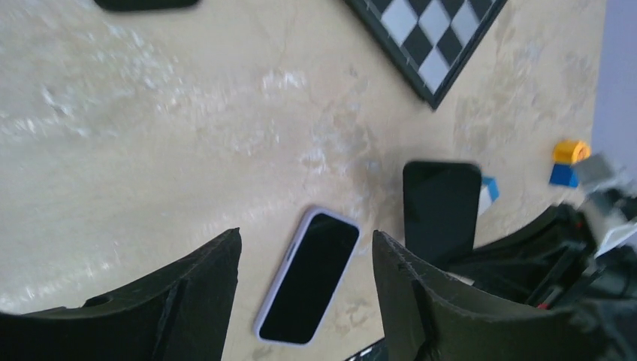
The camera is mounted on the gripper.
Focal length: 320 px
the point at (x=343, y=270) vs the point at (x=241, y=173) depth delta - 2.6 in
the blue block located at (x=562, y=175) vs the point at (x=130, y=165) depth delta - 12.1 in
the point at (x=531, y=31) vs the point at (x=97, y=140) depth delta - 9.0 in
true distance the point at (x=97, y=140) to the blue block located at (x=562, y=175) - 26.4 in
